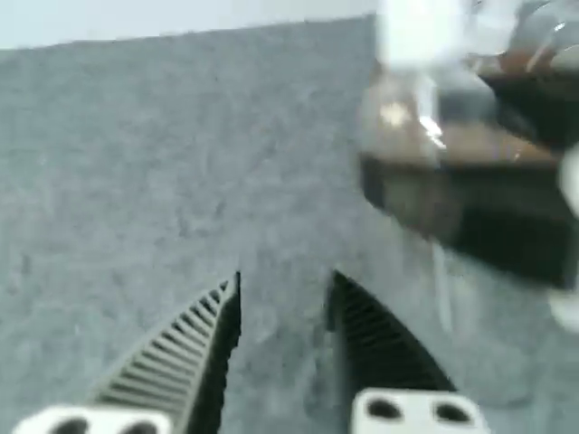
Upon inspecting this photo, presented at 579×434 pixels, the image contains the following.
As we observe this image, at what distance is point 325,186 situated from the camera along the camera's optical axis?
0.932 ft

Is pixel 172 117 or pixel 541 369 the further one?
pixel 172 117

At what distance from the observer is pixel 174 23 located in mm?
463

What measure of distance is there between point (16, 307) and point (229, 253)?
5.16 inches

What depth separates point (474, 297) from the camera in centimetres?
24.2

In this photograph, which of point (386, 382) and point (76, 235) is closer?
point (386, 382)

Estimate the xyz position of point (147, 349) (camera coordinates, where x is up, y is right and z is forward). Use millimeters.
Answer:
(-29, -31, 91)

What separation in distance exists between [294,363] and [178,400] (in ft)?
0.514

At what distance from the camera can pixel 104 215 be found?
0.279 m

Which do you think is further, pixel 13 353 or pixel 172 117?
pixel 172 117

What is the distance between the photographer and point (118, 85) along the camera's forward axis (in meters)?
0.398

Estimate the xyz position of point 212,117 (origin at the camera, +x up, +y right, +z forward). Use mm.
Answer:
(88, -65, 349)

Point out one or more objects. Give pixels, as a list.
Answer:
- held bottle [425, 136]

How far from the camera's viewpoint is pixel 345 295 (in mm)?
114

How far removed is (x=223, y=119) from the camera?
0.344 meters

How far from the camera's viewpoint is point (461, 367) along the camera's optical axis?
8.80 inches

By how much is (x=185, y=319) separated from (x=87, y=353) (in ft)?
0.537

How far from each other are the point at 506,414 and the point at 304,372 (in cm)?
10.6
